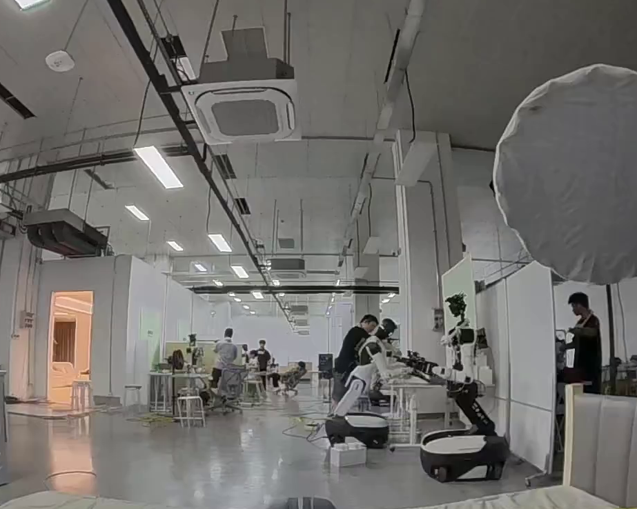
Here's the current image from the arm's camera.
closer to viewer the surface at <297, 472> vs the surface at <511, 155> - The surface at <511, 155>.
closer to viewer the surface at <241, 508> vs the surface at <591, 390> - The surface at <241, 508>.
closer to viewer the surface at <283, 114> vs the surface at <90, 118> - The surface at <283, 114>.
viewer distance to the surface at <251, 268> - 26.5 feet.
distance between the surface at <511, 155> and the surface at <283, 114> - 9.0 feet.
